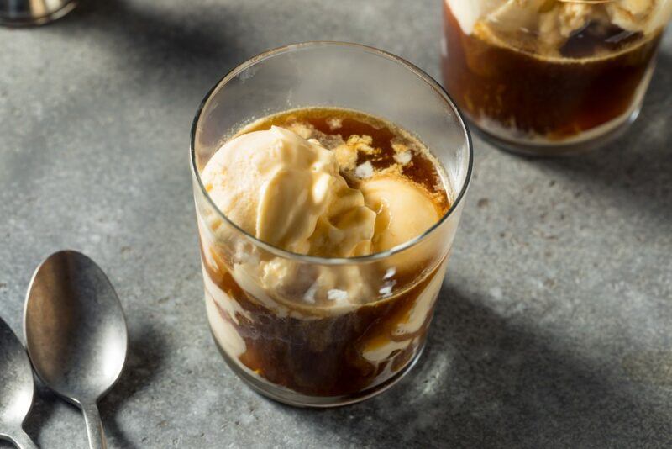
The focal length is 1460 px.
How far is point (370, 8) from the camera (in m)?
0.59
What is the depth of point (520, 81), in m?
0.52
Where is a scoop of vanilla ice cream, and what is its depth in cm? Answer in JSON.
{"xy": [288, 195], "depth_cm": 41.9}
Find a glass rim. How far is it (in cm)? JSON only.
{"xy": [369, 50], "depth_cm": 46.2}
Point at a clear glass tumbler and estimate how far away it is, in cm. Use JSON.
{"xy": [382, 279], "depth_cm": 41.5}
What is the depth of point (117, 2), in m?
0.59
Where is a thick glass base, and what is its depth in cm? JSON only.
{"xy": [312, 399], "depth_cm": 46.3}
